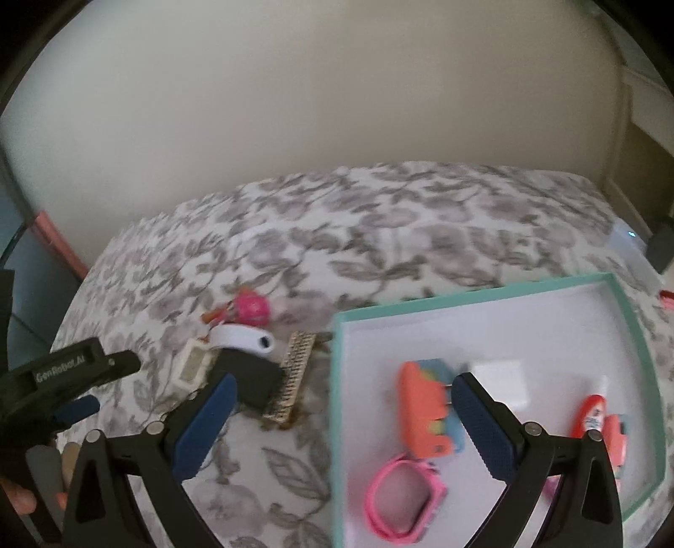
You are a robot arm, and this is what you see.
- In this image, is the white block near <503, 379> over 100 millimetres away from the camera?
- Yes.
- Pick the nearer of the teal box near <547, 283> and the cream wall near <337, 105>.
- The teal box.
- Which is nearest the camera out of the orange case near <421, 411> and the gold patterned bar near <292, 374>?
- The orange case.
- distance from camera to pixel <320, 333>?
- 230 millimetres.
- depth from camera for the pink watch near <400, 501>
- 133 millimetres.
